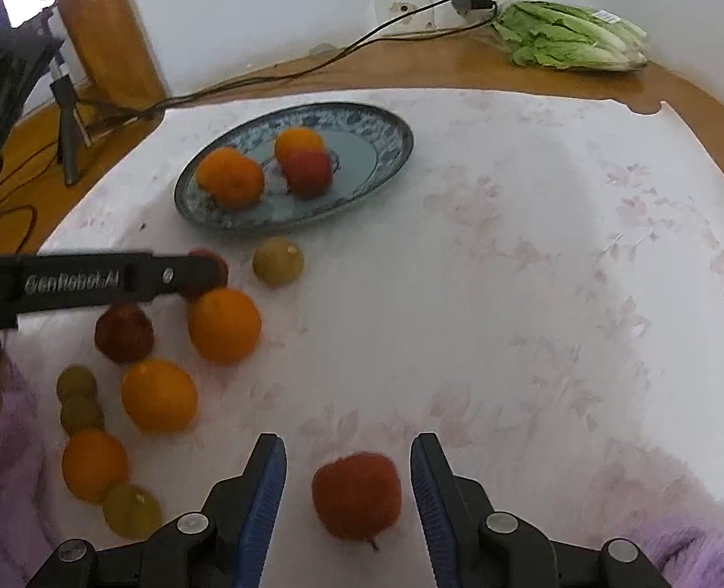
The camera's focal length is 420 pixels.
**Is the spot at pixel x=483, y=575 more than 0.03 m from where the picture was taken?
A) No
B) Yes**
B

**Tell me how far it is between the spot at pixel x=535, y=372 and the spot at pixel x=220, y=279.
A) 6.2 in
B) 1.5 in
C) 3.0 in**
A

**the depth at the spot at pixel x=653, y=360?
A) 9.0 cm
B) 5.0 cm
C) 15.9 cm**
C

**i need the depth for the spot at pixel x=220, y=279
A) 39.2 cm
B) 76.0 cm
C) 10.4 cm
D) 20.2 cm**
D

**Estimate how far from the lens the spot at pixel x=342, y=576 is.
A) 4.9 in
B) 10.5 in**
A

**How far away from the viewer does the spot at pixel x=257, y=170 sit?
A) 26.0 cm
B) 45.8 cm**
A

